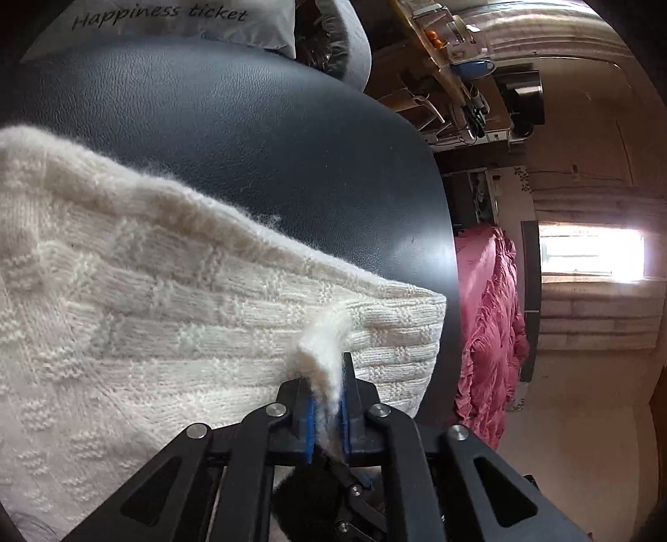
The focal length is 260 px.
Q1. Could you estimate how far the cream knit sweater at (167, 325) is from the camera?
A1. 3.8 inches.

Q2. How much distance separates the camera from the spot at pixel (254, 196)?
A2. 5.3 inches.

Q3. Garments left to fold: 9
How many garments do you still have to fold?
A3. 9 garments.

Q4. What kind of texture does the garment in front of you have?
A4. It has a ribbed knit with raised, textured patches.

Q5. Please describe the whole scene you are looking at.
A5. My gripper is pinching a fold of a cream knitted garment that lies on a black, leather-like surface. A pale cushion with writing on it sits at the far edge of that surface. Beyond it is a room with a bright window, pink bedding and some cluttered furniture.

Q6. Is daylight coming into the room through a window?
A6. Yes, bright daylight is coming in through the window.

